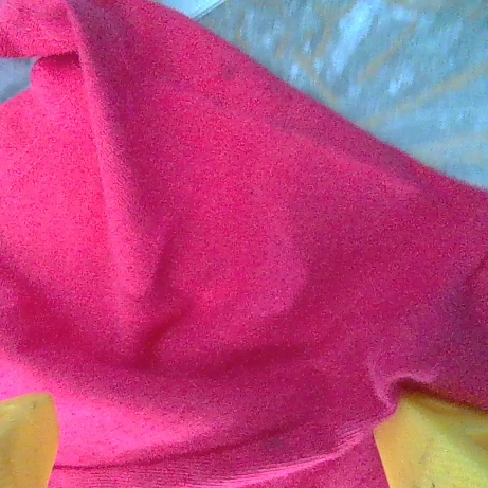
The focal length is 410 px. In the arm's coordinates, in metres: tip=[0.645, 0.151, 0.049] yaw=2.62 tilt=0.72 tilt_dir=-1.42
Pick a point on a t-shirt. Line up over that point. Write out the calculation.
T-shirt: pixel (162, 242)
Spot straight below the gripper: (226, 405)
Offset right in the picture: about -0.019 m
Offset up in the picture: about 0.041 m
Picture right, in the arm's axes = (cos(yaw), sin(yaw)) = (cos(2.62), sin(2.62)) = (-0.867, 0.498)
Picture up, in the arm's axes = (-sin(yaw), cos(yaw)) = (-0.498, -0.867)
Move = offset right * picture right + offset up * picture up = -0.019 * (-0.867, 0.498) + 0.041 * (-0.498, -0.867) = (-0.004, -0.045) m
Target = tip + move = (0.645, 0.151) + (-0.004, -0.045) = (0.641, 0.106) m
Length of the move = sqrt((-0.004)^2 + (-0.045)^2) = 0.045 m
Already lined up (within 0.02 m)? 0.045 >= 0.02, so no
